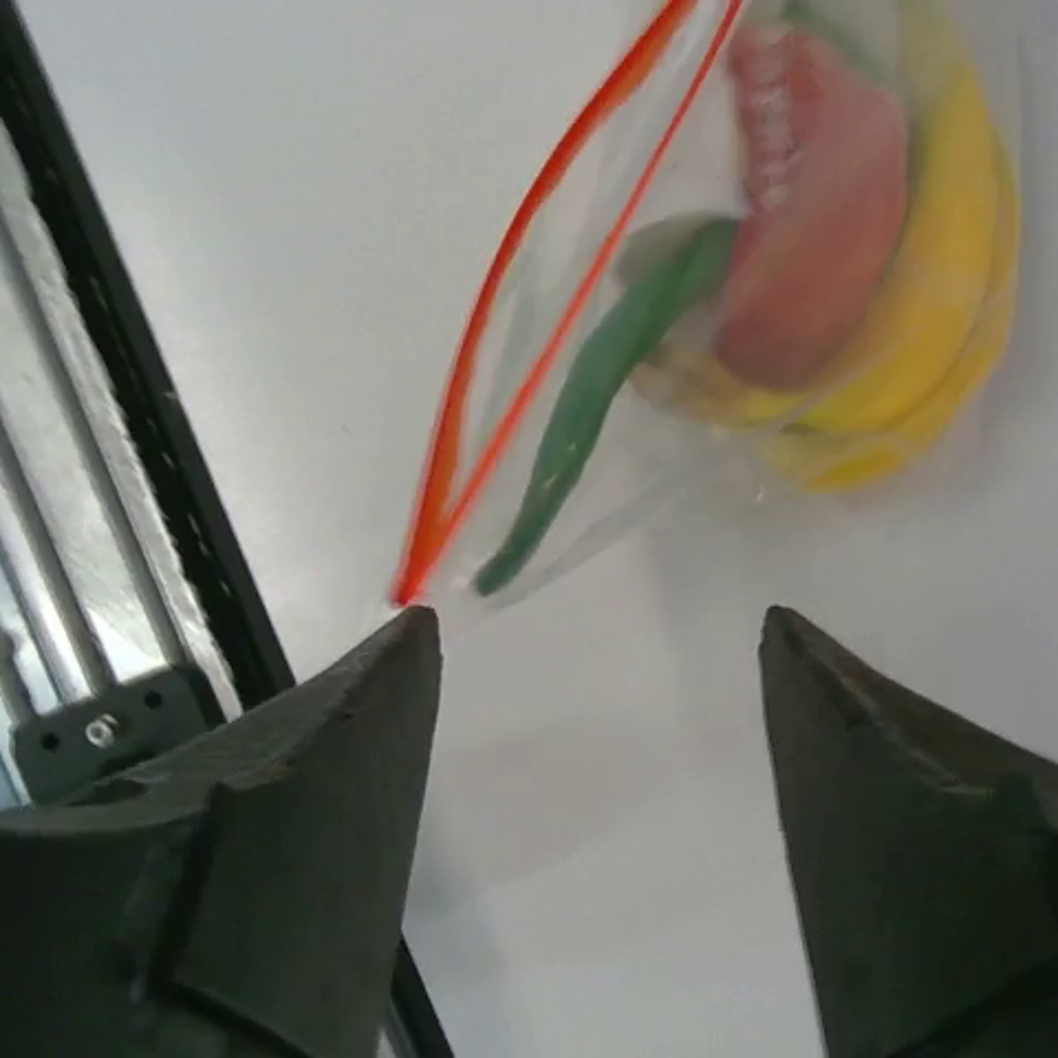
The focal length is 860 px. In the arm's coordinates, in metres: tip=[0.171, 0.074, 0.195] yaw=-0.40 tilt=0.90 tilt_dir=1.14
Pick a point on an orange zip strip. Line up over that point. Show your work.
Orange zip strip: pixel (437, 523)
Spot straight below the gripper: (578, 576)
Error right in the image ~ -0.056 m
Error up in the image ~ 0.021 m
Image right, in the arm's axes = (cos(yaw), sin(yaw)) = (cos(-0.40), sin(-0.40)) = (0.921, -0.389)
Image up, in the arm's axes = (-sin(yaw), cos(yaw)) = (0.389, 0.921)
Move = error right * image right + error up * image up = -0.056 * (0.921, -0.389) + 0.021 * (0.389, 0.921) = (-0.043, 0.041) m
New position = tip + move = (0.171, 0.074) + (-0.043, 0.041) = (0.128, 0.115) m
Distance to move = sqrt((-0.043)**2 + 0.041**2) = 0.059 m
Lined up to begin with (within 0.02 m)? 0.059 >= 0.02, so no
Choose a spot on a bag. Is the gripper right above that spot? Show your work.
Bag: pixel (673, 347)
Spot straight below the gripper: (578, 576)
Error right in the image ~ 0.035 m
Error up in the image ~ 0.089 m
Image right, in the arm's axes = (cos(yaw), sin(yaw)) = (cos(-0.40), sin(-0.40)) = (0.921, -0.389)
Image up, in the arm's axes = (-sin(yaw), cos(yaw)) = (0.389, 0.921)
Move = error right * image right + error up * image up = 0.035 * (0.921, -0.389) + 0.089 * (0.389, 0.921) = (0.067, 0.068) m
New position = tip + move = (0.171, 0.074) + (0.067, 0.068) = (0.238, 0.142) m
Distance to move = sqrt(0.067**2 + 0.068**2) = 0.095 m
Lined up (within 0.02 m)? 0.095 >= 0.02, so no
